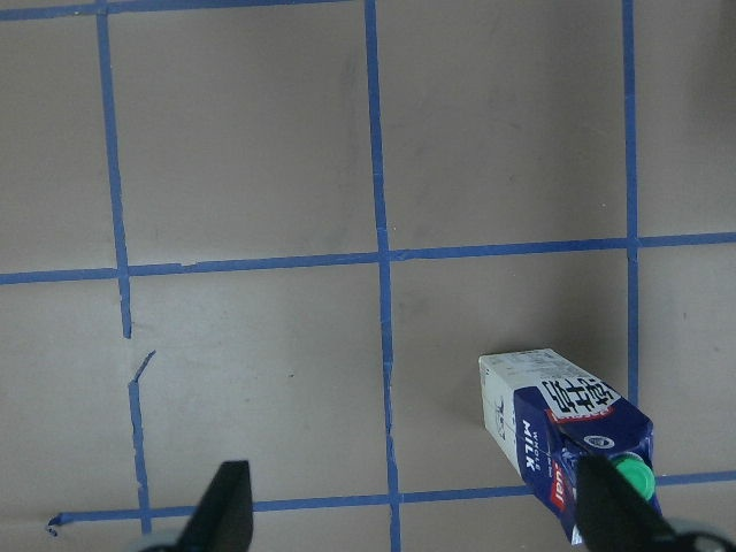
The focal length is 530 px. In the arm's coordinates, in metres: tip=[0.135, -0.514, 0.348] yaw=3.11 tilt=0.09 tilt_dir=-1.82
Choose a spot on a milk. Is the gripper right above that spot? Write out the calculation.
Milk: at (569, 431)
Where the gripper would land: (377, 327)
Offset right in the image ≈ 0.121 m
Offset up in the image ≈ -0.051 m
Image right, in the arm's axes = (cos(yaw), sin(yaw)) = (cos(3.11), sin(3.11)) = (-1.000, 0.032)
Image up, in the arm's axes = (-sin(yaw), cos(yaw)) = (-0.032, -1.000)
Move = offset right × image right + offset up × image up = 0.121 × (-1.000, 0.032) + (-0.051) × (-0.032, -1.000) = (-0.119, 0.055) m
New position = tip + move = (0.135, -0.514) + (-0.119, 0.055) = (0.016, -0.459) m
Distance to move = √((-0.119)² + 0.055²) = 0.131 m
Lined up (within 0.02 m)? 0.131 ≥ 0.02, so no
